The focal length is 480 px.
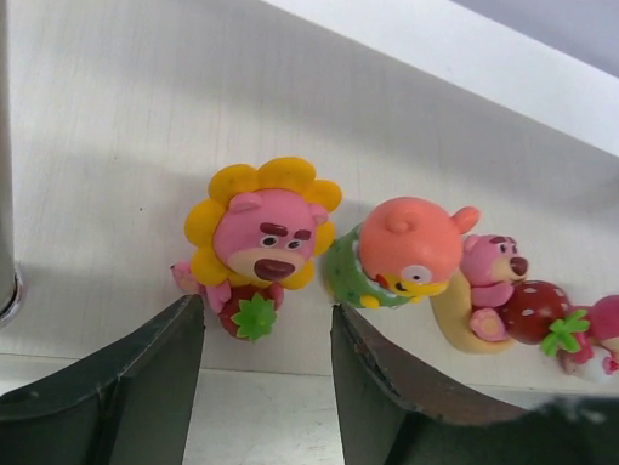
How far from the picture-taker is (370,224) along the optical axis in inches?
7.42

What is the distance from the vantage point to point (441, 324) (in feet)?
0.808

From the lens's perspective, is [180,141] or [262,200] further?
[180,141]

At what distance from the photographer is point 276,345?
198 millimetres

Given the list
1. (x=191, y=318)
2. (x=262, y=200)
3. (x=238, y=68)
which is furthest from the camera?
(x=238, y=68)

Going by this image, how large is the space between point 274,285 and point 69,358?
7.6cm

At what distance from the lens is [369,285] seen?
19.5 cm

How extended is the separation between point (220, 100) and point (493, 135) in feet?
0.650

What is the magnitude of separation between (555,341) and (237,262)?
0.152m

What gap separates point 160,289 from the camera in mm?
181

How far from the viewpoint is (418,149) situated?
0.288m

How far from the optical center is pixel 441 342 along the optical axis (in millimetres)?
246

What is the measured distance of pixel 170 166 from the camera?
0.659 feet

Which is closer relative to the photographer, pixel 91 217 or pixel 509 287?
pixel 91 217

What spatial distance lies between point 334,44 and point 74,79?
0.489 ft

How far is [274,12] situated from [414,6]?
9.53 inches

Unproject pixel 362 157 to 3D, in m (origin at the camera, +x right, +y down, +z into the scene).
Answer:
(0.028, -0.040, 0.262)

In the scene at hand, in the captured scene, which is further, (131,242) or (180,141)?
(180,141)

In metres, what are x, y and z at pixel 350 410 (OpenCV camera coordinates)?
(0.009, 0.040, 0.107)

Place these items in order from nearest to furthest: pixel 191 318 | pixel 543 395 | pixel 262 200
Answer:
pixel 191 318 → pixel 262 200 → pixel 543 395

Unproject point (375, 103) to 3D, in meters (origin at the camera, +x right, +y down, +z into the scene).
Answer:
(0.038, -0.074, 0.282)

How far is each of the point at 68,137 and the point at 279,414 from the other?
174 millimetres

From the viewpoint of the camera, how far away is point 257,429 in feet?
0.809
